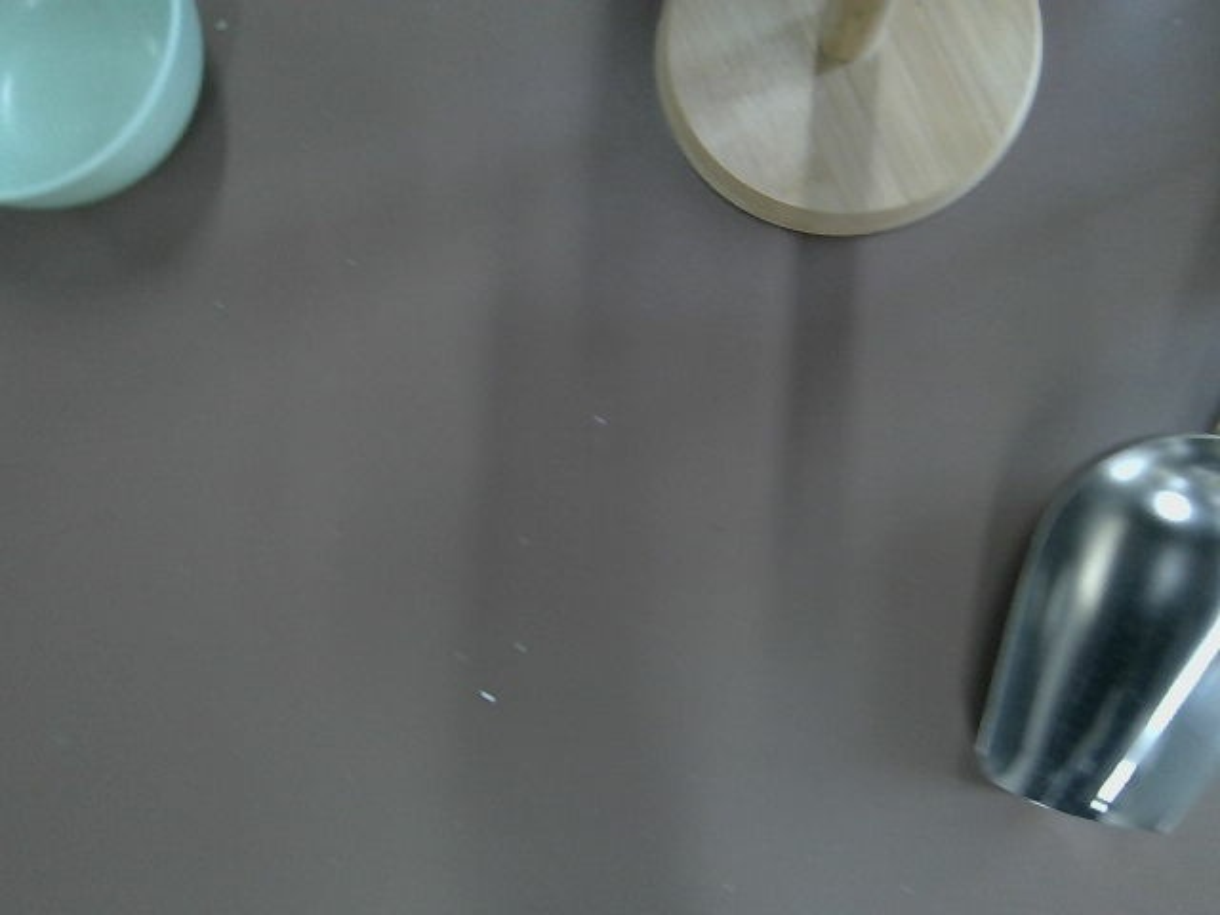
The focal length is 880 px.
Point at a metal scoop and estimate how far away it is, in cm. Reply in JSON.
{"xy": [1106, 639], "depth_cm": 30.5}
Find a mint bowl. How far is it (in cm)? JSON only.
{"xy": [86, 98], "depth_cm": 37.5}
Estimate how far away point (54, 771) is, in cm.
36.3
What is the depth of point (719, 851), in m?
0.339
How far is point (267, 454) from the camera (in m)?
0.363
